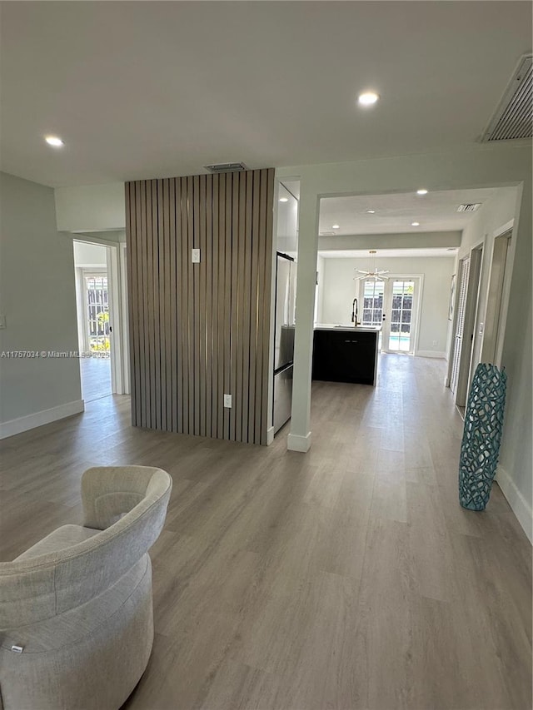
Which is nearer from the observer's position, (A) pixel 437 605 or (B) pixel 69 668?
(B) pixel 69 668

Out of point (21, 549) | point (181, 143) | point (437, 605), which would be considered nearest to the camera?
point (437, 605)

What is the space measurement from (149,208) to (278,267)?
4.72ft

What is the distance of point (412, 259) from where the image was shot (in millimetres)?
9859

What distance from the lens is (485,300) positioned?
4.20m

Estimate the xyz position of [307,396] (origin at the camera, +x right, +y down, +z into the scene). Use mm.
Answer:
(386, 390, 3531)

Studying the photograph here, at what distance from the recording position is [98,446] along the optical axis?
12.0ft

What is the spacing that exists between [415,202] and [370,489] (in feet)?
11.8

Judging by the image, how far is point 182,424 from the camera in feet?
13.1

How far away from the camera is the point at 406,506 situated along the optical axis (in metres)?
2.66

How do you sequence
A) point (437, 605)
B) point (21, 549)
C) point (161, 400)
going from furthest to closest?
1. point (161, 400)
2. point (21, 549)
3. point (437, 605)

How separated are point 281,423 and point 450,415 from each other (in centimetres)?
222

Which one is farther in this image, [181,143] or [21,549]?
[181,143]

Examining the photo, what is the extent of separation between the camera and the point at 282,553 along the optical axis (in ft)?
7.10

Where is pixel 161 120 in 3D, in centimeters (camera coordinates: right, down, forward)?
(-67, -149, 238)

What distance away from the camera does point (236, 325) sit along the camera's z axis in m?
3.65

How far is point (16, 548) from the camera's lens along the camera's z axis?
2152mm

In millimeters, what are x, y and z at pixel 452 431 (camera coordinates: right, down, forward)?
(2056, 846, 4164)

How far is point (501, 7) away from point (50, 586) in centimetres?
246

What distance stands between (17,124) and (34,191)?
5.40ft

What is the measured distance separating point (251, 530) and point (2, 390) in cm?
299

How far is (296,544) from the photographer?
88.0 inches

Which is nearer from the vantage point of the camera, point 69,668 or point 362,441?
point 69,668
